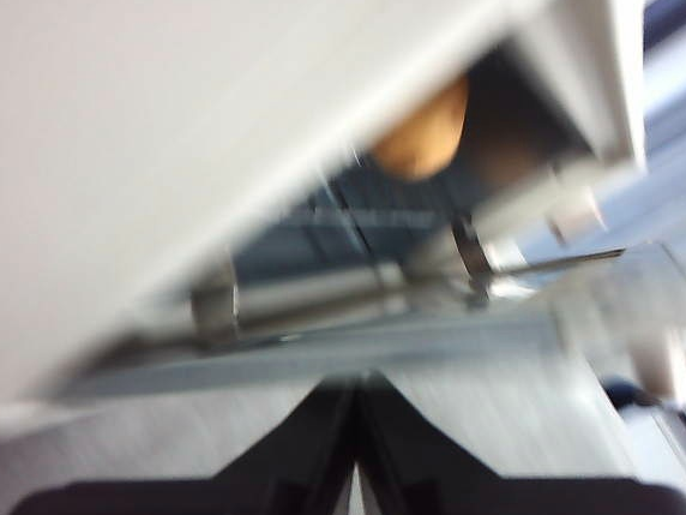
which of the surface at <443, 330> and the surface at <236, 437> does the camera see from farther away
surface at <236, 437>
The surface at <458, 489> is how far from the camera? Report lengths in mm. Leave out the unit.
56
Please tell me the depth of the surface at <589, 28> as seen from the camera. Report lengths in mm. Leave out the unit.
157
